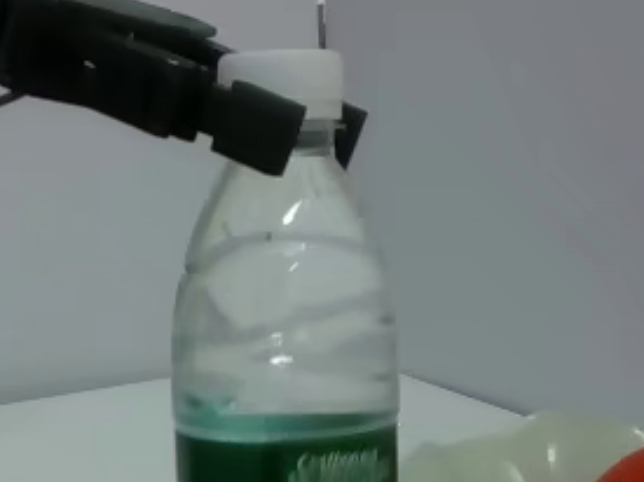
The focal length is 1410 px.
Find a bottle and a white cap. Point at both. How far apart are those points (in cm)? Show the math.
Bottle: pixel (289, 377), depth ≈ 38.3 cm
White cap: pixel (298, 73), depth ≈ 37.5 cm
Offset across the image ≈ 8.0 cm
Depth offset = 38.3 - 37.5 = 0.8 cm
Straight-line distance = sqrt(offset across the image^2 + depth offset^2) = sqrt(8.0^2 + 0.8^2) = 8.0 cm
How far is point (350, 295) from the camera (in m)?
0.384
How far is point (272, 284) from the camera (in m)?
0.383
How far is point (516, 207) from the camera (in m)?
0.758
